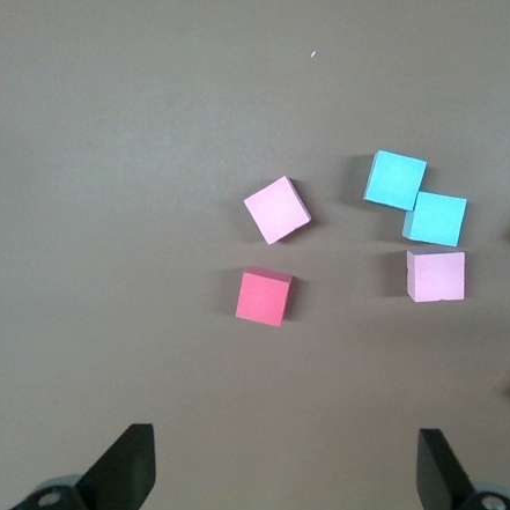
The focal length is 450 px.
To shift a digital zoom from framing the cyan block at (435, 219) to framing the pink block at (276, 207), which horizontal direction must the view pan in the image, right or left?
Left.

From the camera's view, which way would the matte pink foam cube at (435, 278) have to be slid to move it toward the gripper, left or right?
Left.

